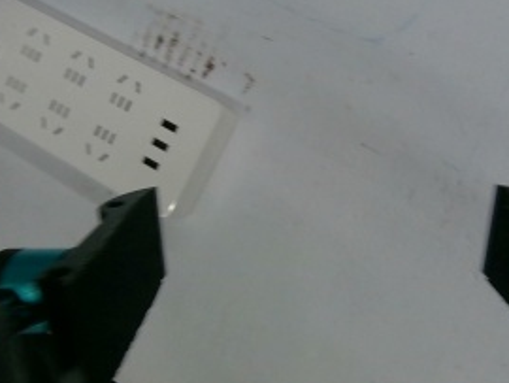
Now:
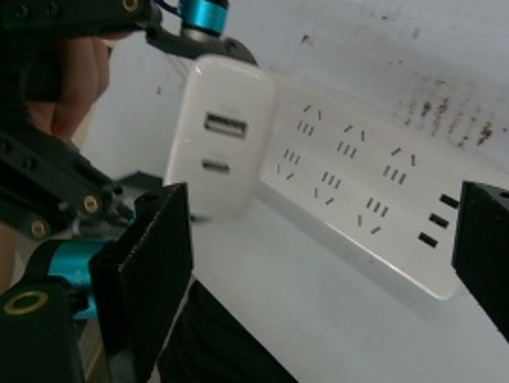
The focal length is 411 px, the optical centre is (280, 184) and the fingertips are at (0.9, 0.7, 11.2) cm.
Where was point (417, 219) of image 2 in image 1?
[142, 144]
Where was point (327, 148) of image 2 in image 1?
[54, 75]
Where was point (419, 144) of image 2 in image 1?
[145, 72]
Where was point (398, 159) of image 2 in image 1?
[125, 86]
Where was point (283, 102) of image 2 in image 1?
[6, 24]
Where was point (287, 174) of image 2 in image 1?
[11, 104]
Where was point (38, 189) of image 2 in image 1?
out of view
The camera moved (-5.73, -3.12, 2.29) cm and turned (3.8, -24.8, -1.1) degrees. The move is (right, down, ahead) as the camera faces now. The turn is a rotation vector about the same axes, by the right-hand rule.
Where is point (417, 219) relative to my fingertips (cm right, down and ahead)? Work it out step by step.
Same point in image 1: (142, 144)
Lens distortion: small
Corrected for the turn = (142, 144) rotated by (-3.8, 24.8, 1.1) degrees = (326, 172)
Shift in x = 326 − 417 = -91 px
Pixels from centre = 326 − 280 = 46 px
Depth = (focal length × move right − pixels from centre × move ahead) ÷ shift = (411 × (-5.73) − 46 × 2.29) ÷ (-91) = (-2355.03 − 105.34) ÷ (-91) = -2460.37 ÷ (-91) = 27.0 cm
Right of the camera = (x − centre x) × depth ÷ focal length = (417 − 280) × 27.0 ÷ 411 = 9.0 cm
Down from the camera = (y − centre y) × depth ÷ focal length = (219 − 184) × 27.0 ÷ 411 = 2.3 cm
From the fingertips = (right, down, depth) − fingertips = (9.0, 2.3, 27.0) − (0.9, 0.7, 11.2) = (8.1, 1.6, 15.8) cm
Is that point where the fingertips would close? no
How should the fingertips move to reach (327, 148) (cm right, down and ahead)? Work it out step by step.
Same point in image 1: (54, 75)
Lens distortion: small
Corrected for the turn = (54, 75) rotated by (-3.8, 24.8, 1.1) degrees = (254, 113)
Shift in x = 254 − 327 = -73 px
Pixels from centre = 254 − 280 = -26 px
Depth = (focal length × move right − pixels from centre × move ahead) ÷ shift = (411 × (-5.73) − (-26) × 2.29) ÷ (-73) = (-2355.03 − (-59.54)) ÷ (-73) = -2295.49 ÷ (-73) = 31.4 cm
Right of the camera = (x − centre x) × depth ÷ focal length = (327 − 280) × 31.4 ÷ 411 = 3.6 cm
Down from the camera = (y − centre y) × depth ÷ focal length = (148 − 184) × 31.4 ÷ 411 = -2.8 cm
From the fingertips = (right, down, depth) − fingertips = (3.6, -2.8, 31.4) − (0.9, 0.7, 11.2) = (2.7, -3.5, 20.2) cm
Is that point where the fingertips would close? no
